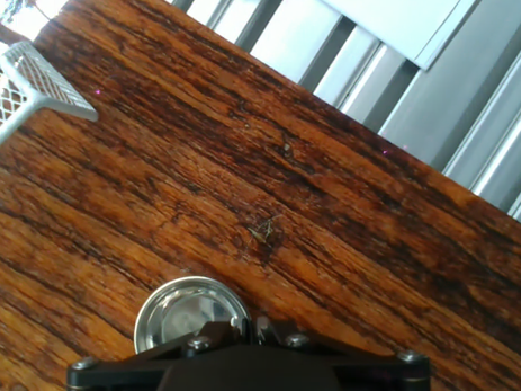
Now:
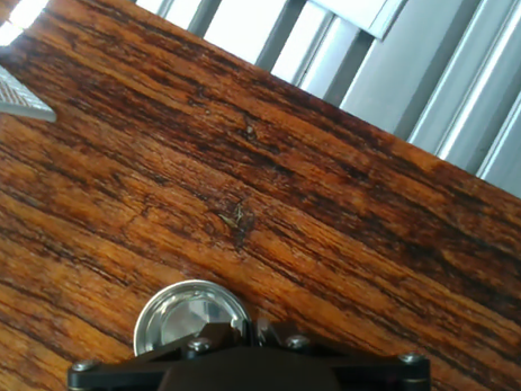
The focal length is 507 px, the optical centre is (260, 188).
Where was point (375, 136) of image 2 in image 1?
[411, 166]
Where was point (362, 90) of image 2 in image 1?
[402, 119]
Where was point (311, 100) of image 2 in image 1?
[350, 124]
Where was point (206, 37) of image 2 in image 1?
[252, 52]
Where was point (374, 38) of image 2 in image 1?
[418, 69]
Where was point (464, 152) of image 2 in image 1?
[497, 191]
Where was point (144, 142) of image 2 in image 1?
[181, 150]
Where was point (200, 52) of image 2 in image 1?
[246, 66]
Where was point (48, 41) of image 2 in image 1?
[96, 41]
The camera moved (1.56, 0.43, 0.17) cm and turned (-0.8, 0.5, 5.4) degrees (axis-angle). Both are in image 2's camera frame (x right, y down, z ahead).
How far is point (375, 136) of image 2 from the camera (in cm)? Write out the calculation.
In image 1: (411, 166)
Lens distortion: small
Without the rotation = (411, 166) rotated by (0.8, -0.5, -5.4) degrees = (403, 145)
Shift in x = 403 − 375 = 28 px
Pixels from centre = 403 − 260 = 143 px
Depth = (focal length × move right − pixels from centre × move ahead) / shift = (507 × 1.56 − 143 × 0.17) / 28 = (790.92 − 24.31) / 28 = 766.61 / 28 = 27.4 cm
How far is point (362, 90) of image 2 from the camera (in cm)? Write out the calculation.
In image 1: (402, 119)
Lens distortion: small
Without the rotation = (402, 119) rotated by (0.8, -0.5, -5.4) degrees = (390, 99)
Shift in x = 390 − 362 = 28 px
Pixels from centre = 390 − 260 = 130 px
Depth = (focal length × move right − pixels from centre × move ahead) / shift = (507 × 1.56 − 130 × 0.17) / 28 = (790.92 − 22.1) / 28 = 768.82 / 28 = 27.5 cm
